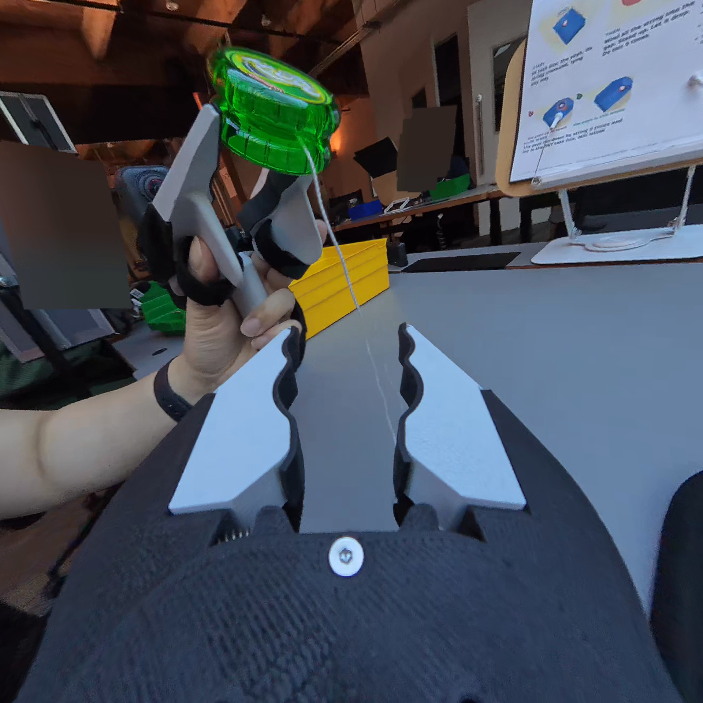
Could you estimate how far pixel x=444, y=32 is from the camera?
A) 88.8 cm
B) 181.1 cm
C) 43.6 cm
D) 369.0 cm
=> D
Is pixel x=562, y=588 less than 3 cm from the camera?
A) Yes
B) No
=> B
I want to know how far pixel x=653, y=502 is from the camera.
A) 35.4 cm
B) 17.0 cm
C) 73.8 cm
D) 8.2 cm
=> B
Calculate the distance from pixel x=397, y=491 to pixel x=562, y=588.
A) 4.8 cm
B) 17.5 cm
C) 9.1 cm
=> B
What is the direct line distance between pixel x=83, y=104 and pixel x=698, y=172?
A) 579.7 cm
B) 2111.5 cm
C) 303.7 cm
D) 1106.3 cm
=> A
